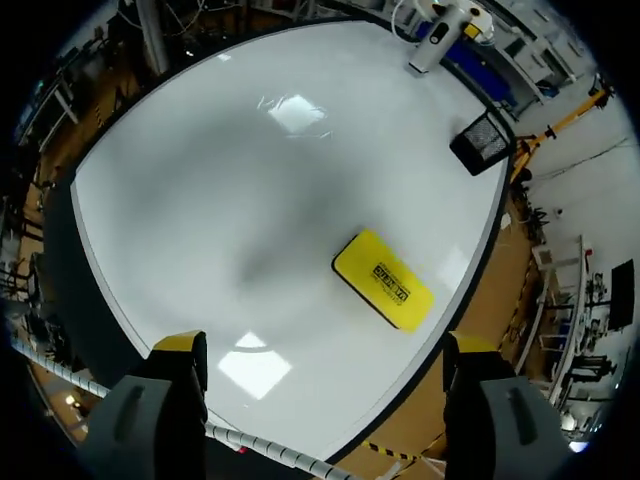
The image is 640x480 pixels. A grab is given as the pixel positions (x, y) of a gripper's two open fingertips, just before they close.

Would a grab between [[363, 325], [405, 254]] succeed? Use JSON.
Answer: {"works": true}

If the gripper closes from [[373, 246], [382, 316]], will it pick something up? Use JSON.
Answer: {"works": false, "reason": "too_narrow"}

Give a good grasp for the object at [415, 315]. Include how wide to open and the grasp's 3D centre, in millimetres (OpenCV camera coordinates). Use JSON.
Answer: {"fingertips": [[357, 320], [410, 257]], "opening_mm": 90, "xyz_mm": [62, 44, 207]}

